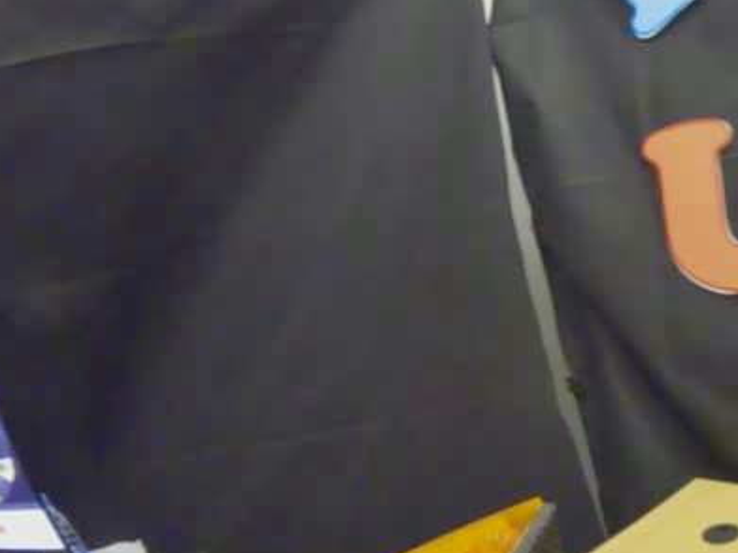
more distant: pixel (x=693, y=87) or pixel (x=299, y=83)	pixel (x=299, y=83)
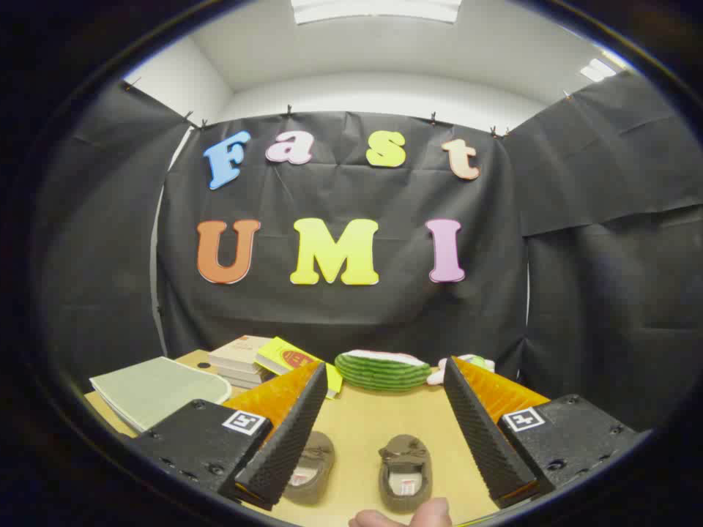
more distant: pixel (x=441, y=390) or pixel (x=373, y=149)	pixel (x=373, y=149)
